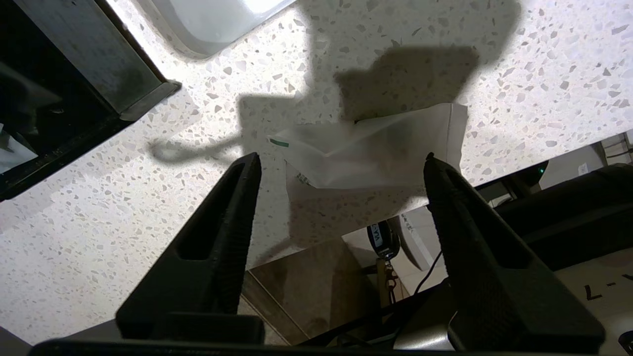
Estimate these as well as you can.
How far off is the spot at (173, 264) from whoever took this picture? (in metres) 0.078 m
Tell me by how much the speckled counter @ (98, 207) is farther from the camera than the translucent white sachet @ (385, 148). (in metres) 0.058 m
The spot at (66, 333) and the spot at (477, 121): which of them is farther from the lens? the spot at (66, 333)
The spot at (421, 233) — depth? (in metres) 1.087 m
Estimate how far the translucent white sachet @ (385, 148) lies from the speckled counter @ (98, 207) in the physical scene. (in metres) 0.192 m
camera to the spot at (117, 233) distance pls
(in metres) 0.225 m
